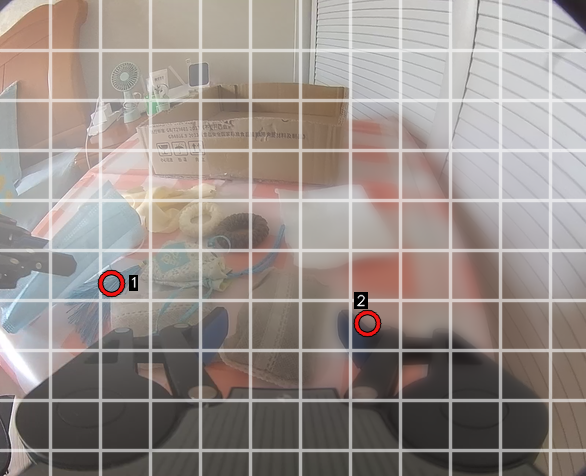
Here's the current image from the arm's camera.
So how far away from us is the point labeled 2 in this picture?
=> 185mm
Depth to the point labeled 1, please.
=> 210mm
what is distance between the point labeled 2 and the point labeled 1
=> 218mm
